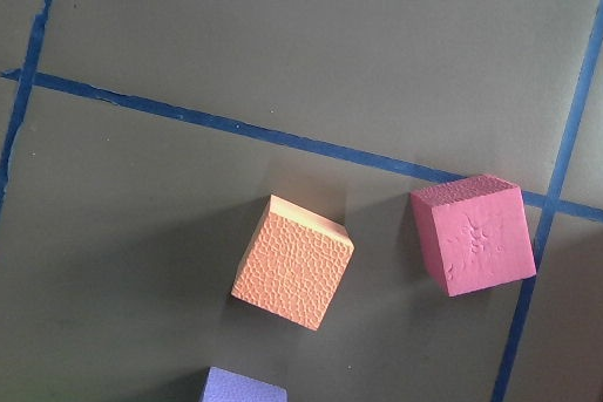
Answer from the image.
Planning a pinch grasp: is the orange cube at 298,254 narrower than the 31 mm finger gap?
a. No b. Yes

a. No

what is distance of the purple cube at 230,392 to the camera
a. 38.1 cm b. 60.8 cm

a. 38.1 cm

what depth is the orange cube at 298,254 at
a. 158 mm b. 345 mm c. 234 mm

b. 345 mm

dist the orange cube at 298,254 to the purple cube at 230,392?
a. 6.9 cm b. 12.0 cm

b. 12.0 cm

